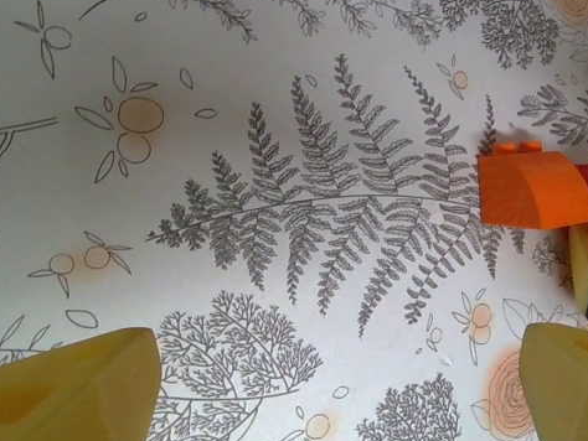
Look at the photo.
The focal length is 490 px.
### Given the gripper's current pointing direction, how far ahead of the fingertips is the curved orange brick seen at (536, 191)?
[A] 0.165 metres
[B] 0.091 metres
B

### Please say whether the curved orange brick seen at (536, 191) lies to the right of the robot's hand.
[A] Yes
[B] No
A

